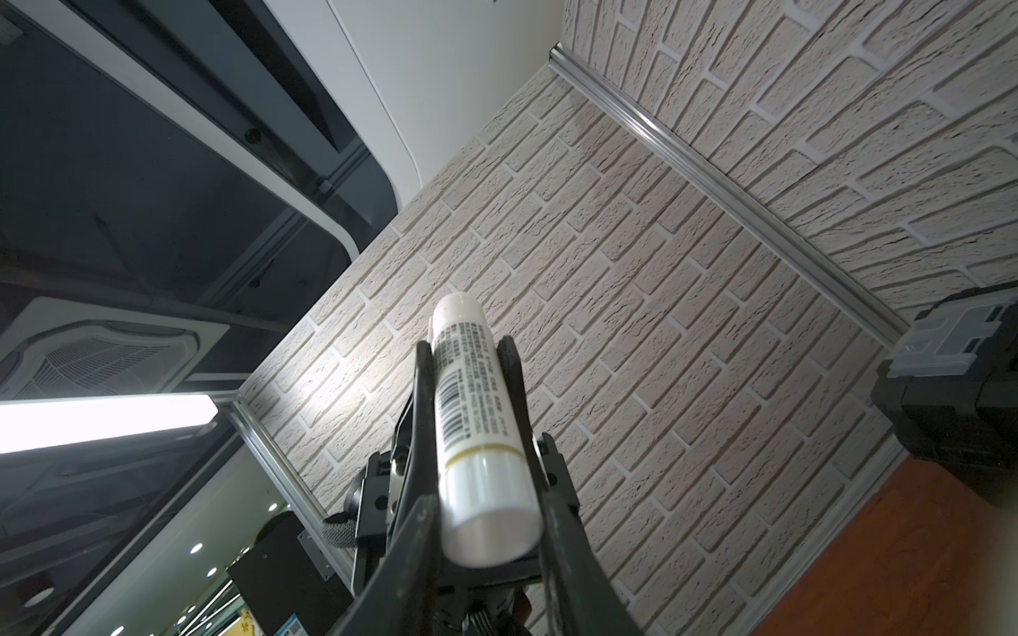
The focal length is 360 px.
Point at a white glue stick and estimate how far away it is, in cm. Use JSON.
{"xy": [493, 524], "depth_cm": 8.5}
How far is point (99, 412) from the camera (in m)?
0.536
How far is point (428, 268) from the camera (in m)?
0.793
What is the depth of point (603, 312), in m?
0.745
